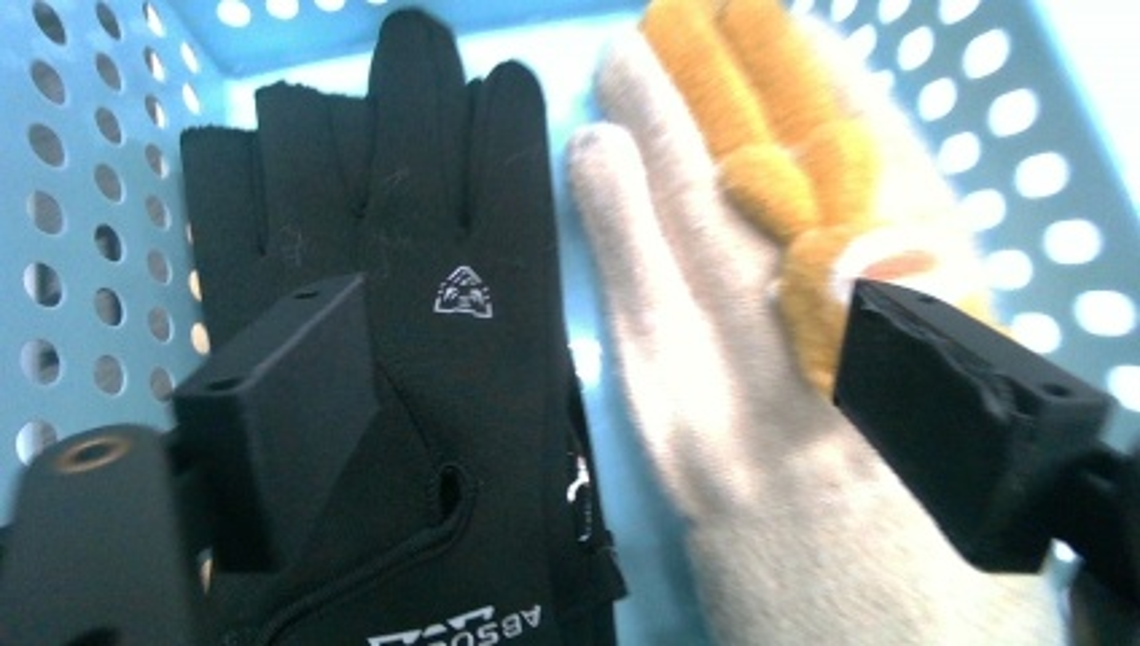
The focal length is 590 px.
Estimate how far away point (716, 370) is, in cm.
14.0
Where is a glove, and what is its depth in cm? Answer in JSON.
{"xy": [829, 566], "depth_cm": 12.5}
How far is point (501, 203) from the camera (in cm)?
15.3
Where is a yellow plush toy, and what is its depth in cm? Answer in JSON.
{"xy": [821, 176], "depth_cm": 13.9}
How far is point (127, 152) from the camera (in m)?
0.140
